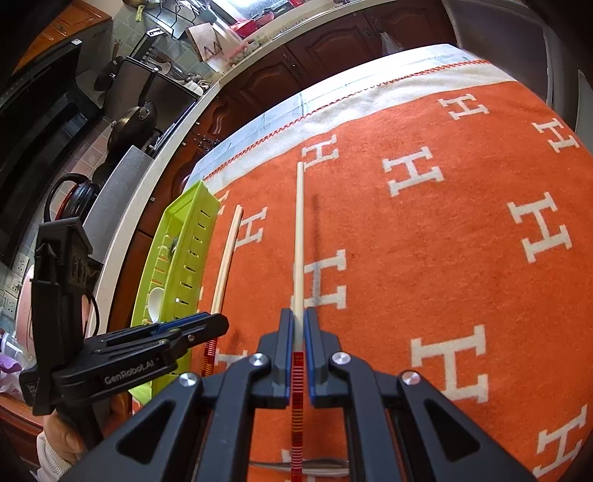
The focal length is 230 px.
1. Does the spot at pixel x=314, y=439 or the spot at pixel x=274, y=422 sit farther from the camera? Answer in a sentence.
Depth comparison of the spot at pixel x=314, y=439 and the spot at pixel x=274, y=422: the farther is the spot at pixel x=274, y=422.
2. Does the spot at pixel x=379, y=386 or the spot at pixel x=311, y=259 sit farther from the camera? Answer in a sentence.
Depth comparison of the spot at pixel x=379, y=386 and the spot at pixel x=311, y=259: the farther is the spot at pixel x=311, y=259.
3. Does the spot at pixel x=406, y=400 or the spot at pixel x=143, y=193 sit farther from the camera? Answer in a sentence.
Depth comparison of the spot at pixel x=406, y=400 and the spot at pixel x=143, y=193: the farther is the spot at pixel x=143, y=193.
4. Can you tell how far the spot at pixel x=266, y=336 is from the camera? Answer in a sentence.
In this image, the depth of the spot at pixel x=266, y=336 is roughly 9.8 centimetres.
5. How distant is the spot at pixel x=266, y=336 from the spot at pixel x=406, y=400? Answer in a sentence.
Going straight from the spot at pixel x=406, y=400 to the spot at pixel x=266, y=336 covers 6.5 centimetres.
